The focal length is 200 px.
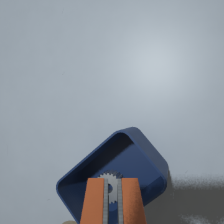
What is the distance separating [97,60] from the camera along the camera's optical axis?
273 millimetres

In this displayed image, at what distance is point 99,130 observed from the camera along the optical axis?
10.64 inches

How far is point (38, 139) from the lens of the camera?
29.7cm

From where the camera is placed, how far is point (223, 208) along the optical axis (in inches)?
8.94

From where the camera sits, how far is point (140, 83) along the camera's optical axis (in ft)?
0.839

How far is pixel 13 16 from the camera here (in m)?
0.314

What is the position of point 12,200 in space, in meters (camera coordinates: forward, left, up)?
(0.309, 0.154, -0.136)

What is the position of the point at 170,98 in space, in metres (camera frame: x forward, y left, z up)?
(0.245, -0.070, 0.017)

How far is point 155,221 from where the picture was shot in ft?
0.813

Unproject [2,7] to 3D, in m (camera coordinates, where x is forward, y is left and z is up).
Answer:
(0.321, 0.176, 0.168)

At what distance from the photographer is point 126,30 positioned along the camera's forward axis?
0.859ft

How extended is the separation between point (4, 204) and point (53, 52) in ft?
0.809

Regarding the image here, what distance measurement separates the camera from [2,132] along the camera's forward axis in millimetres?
317

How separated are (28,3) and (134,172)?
290mm
